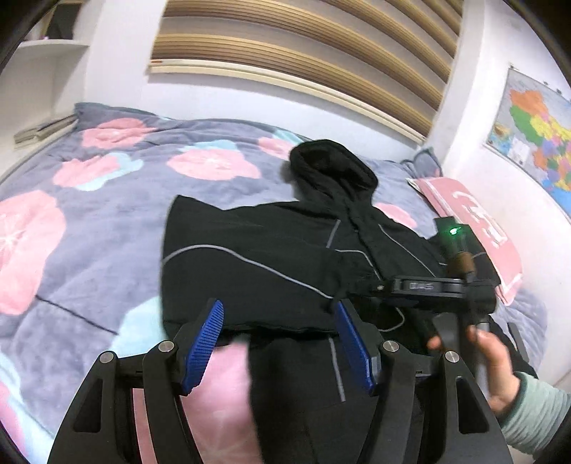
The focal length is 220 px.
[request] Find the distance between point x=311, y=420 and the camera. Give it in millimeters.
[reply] 138mm
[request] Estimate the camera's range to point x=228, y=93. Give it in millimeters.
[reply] 670mm
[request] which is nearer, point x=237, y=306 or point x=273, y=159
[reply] point x=237, y=306
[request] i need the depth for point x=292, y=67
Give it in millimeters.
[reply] 619mm
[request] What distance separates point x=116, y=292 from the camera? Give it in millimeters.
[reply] 194mm
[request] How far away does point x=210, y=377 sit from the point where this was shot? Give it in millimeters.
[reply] 164mm
